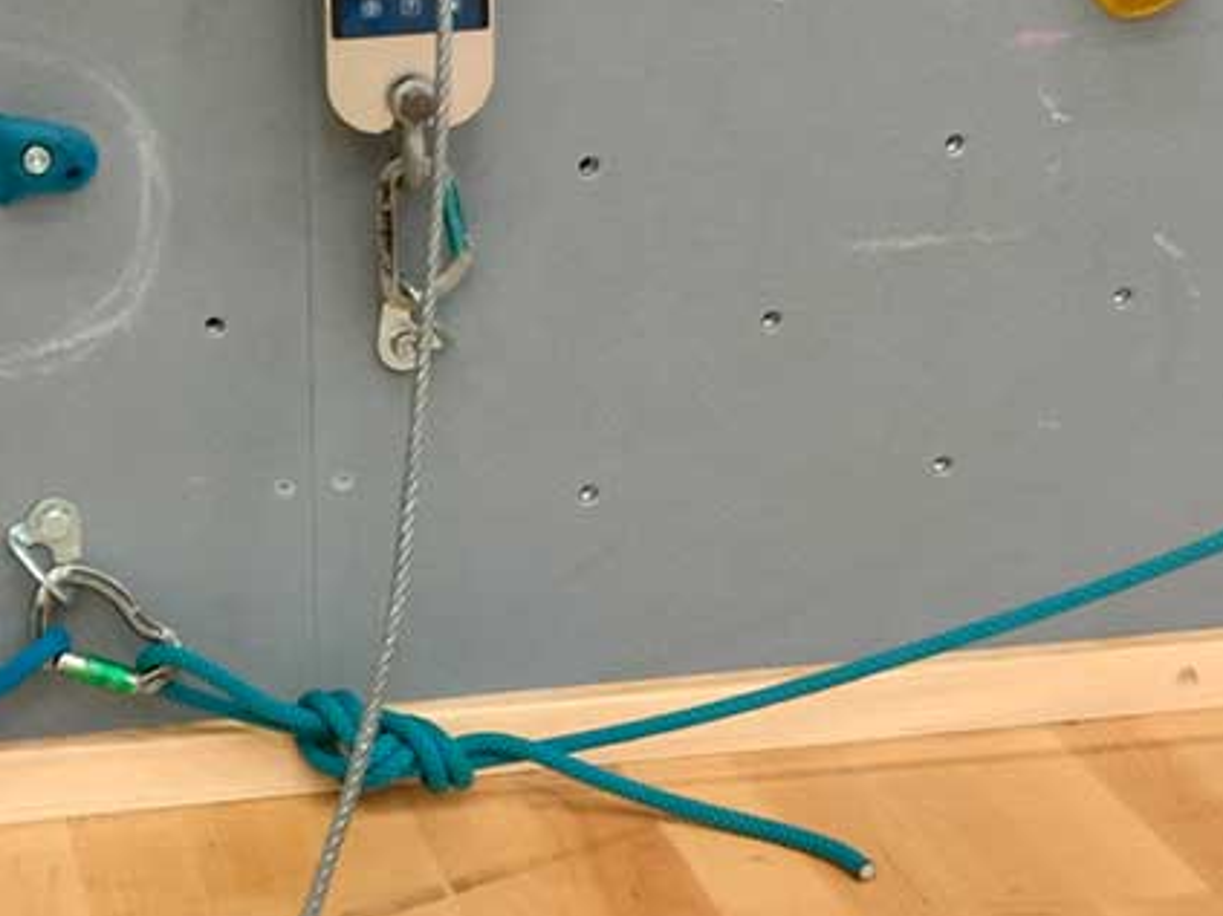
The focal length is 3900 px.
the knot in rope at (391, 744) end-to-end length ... 0.3 ft
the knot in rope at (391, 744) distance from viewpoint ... 6.4 ft
